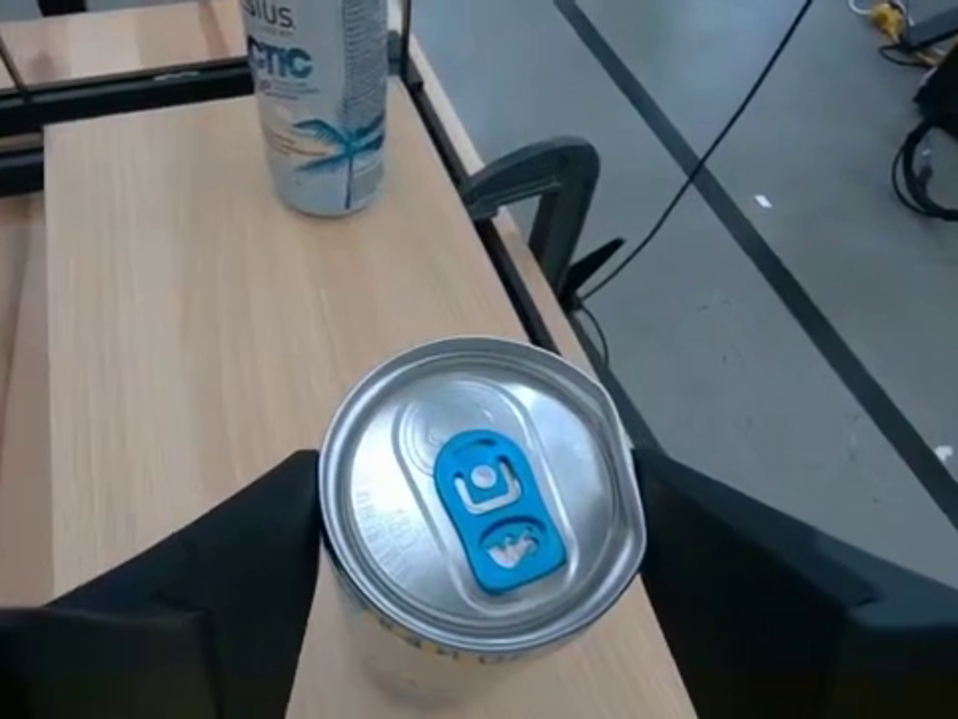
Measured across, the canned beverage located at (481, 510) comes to 4.7 cm.
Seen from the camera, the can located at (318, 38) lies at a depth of 23.4 cm.
